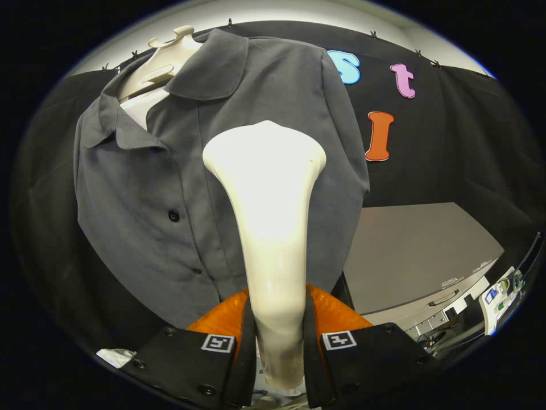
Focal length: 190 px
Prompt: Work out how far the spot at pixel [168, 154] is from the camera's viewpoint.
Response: About 18.0 cm from the camera.

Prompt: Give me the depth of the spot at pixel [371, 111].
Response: The spot at pixel [371, 111] sits about 77.6 cm away.

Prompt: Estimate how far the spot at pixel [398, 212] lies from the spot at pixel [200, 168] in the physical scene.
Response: approx 51.2 cm

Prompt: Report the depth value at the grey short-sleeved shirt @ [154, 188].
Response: Its depth is about 19.4 cm.

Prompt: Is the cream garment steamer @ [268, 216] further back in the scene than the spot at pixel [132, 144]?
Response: No.

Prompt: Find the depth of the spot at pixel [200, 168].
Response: That's 19.3 cm.

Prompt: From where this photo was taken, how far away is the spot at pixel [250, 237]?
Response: Approximately 10.6 cm.

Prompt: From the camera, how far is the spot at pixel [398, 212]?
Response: Maybe 44.5 cm.

